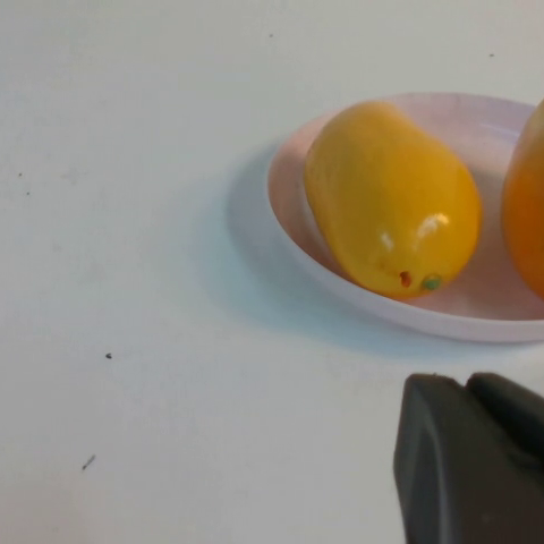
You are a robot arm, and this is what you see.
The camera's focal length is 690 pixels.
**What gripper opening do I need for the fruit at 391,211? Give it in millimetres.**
65

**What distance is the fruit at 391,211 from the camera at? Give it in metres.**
0.275

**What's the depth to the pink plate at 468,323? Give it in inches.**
10.7

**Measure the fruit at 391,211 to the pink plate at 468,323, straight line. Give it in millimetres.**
53

